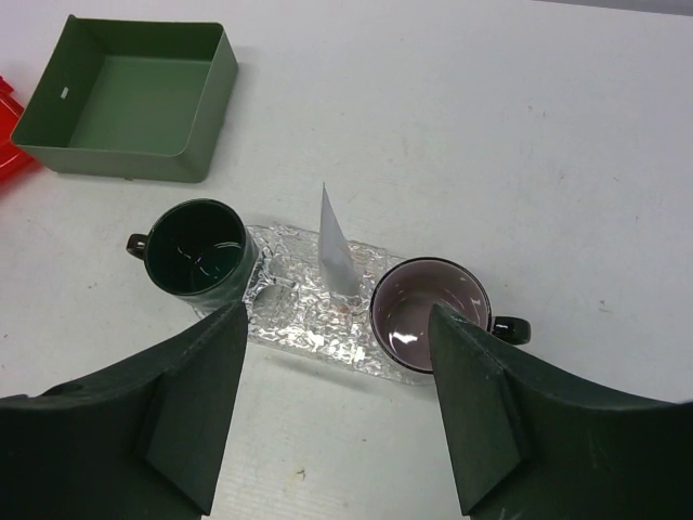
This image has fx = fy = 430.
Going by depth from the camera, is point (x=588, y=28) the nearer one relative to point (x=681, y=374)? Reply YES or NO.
NO.
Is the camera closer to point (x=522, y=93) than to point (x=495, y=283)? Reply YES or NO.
NO.
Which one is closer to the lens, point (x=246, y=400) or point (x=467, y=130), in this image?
Point (x=246, y=400).
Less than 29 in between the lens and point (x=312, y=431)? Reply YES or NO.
YES.
